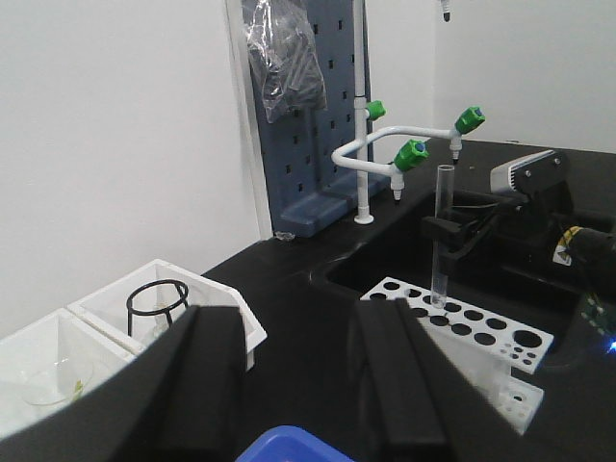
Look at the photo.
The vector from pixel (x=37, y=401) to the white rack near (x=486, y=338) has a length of fifty-six centimetres.
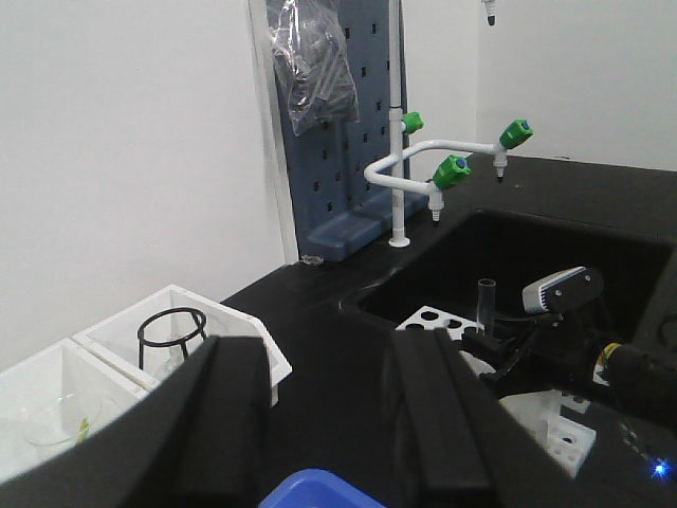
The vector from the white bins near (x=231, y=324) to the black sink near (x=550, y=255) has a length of seventy-three centimetres.
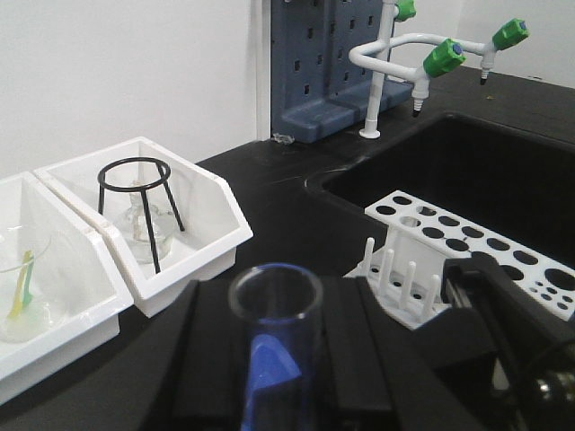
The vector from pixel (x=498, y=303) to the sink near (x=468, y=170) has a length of ninety-three centimetres.
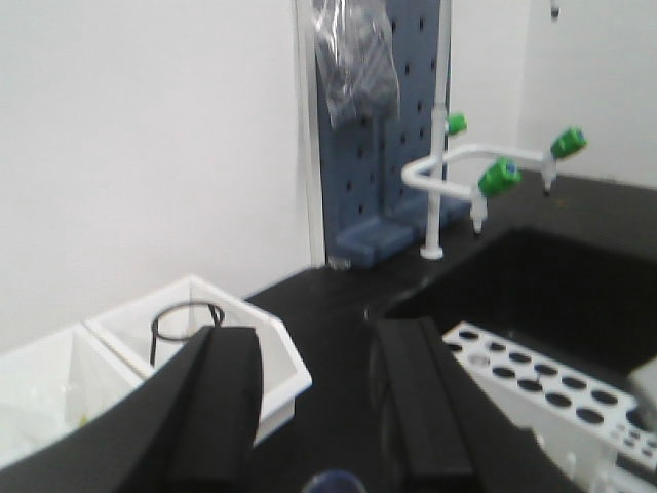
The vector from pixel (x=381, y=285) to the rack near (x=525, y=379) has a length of forty centimetres.
